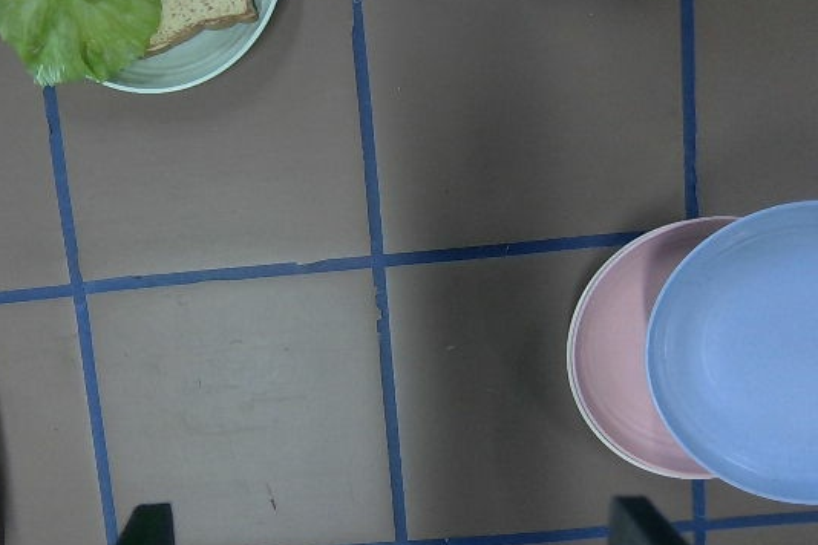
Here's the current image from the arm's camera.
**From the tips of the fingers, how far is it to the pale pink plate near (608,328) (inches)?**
17.3 inches, roughly.

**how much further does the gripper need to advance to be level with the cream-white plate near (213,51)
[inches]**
The cream-white plate near (213,51) is 15.5 inches ahead.

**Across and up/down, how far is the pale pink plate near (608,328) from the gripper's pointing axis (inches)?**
Move the gripper 7.8 inches to the right and 1.5 inches down.

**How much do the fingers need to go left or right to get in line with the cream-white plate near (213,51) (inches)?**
About 4.1 inches to the left, I think.

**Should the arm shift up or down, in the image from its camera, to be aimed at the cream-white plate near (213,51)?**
Up, toward the cream-white plate near (213,51).

